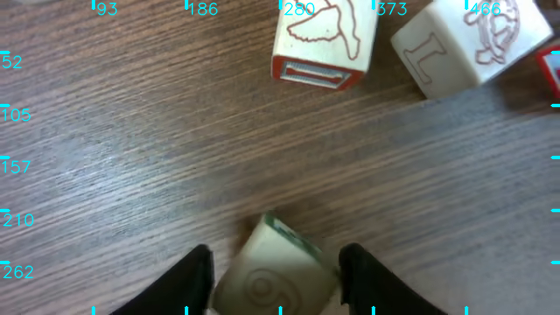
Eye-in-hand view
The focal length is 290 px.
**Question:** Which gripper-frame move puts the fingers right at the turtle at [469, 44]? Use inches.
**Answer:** right 2.3 inches, up 2.6 inches, forward 0.9 inches

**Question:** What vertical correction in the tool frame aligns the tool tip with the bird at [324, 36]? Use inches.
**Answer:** up 2.7 inches

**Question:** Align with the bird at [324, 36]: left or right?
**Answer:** right

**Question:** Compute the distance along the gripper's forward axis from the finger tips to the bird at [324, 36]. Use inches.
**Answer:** 0.8 inches

